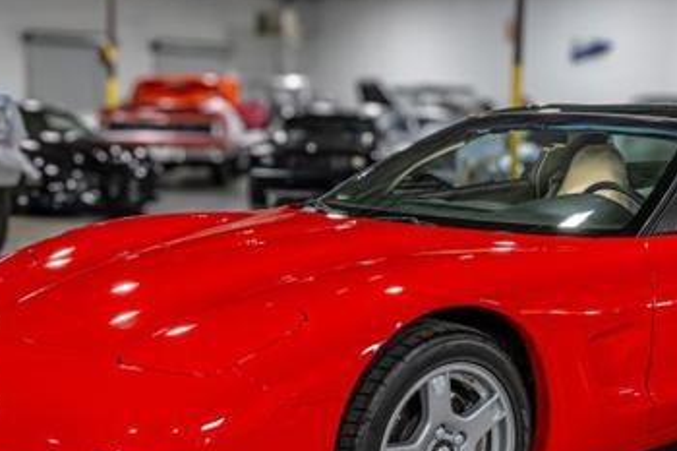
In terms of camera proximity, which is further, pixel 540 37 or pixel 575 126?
pixel 540 37

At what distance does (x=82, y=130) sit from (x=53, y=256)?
8940 mm

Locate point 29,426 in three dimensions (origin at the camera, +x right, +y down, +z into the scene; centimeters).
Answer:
(-60, 40, 227)

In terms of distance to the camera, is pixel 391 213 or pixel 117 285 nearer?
pixel 117 285

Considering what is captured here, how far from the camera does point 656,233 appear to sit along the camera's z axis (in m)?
3.01

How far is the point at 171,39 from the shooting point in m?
29.4

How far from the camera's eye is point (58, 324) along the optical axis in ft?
8.25

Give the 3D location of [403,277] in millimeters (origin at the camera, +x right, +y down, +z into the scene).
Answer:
(145, 117, 2535)

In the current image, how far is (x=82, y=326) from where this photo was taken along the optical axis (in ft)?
8.15

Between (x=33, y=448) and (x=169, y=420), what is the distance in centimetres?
28

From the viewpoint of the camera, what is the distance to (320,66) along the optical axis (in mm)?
32483

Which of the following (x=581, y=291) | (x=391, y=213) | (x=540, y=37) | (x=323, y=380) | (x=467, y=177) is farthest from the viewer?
(x=540, y=37)

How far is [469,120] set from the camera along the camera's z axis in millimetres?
3811

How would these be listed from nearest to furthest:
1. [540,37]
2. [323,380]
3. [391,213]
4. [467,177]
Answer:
[323,380] < [391,213] < [467,177] < [540,37]

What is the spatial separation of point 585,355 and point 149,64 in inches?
1068

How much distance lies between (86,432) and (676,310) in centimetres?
156

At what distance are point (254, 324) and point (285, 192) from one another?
8924 millimetres

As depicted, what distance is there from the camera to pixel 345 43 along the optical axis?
3153cm

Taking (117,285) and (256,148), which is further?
(256,148)

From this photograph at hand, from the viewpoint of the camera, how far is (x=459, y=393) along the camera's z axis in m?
2.64

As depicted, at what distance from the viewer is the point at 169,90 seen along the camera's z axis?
648 inches

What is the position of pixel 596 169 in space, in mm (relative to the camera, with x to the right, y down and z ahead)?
(806, -176, 3509)
